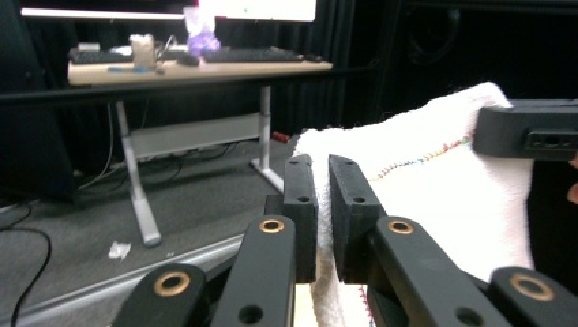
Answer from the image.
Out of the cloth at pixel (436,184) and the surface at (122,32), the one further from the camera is the surface at (122,32).
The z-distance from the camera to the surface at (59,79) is 148.7 centimeters.
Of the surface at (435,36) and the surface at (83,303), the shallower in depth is the surface at (83,303).
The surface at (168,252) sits 125.1 centimeters from the camera.
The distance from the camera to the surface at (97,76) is 89.7 centimeters.
